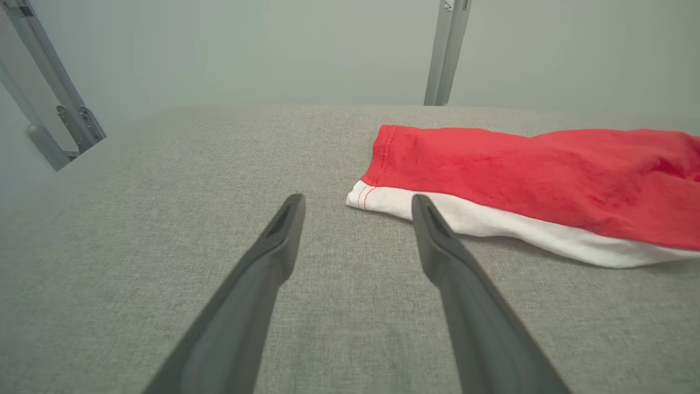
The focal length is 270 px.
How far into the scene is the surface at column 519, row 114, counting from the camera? 35.2 cm
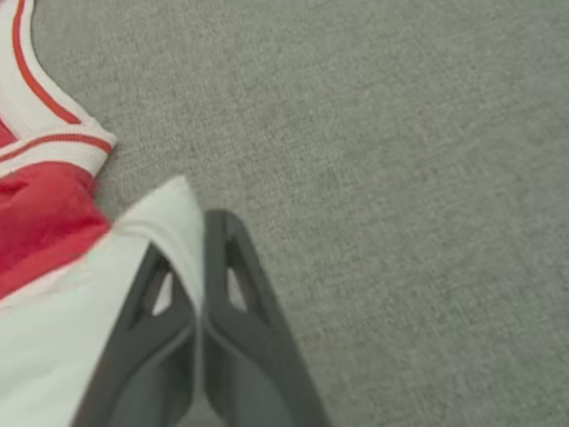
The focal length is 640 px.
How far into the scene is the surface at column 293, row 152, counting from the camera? 19.3 cm
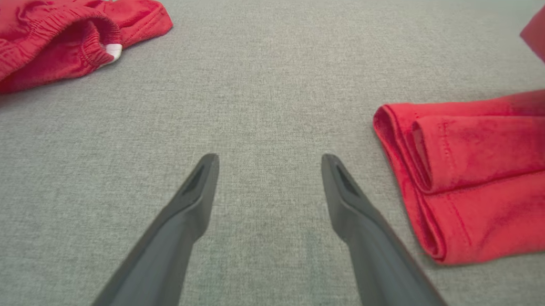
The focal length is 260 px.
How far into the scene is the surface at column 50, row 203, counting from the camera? 13.6 cm
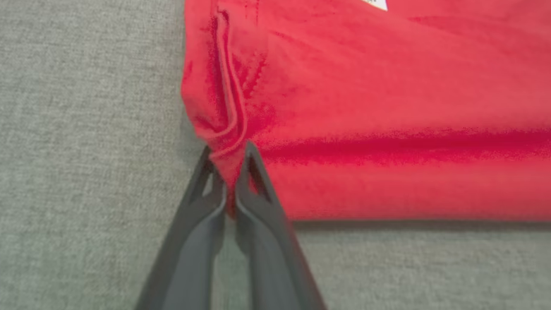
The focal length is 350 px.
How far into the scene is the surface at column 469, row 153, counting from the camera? 14.0 cm
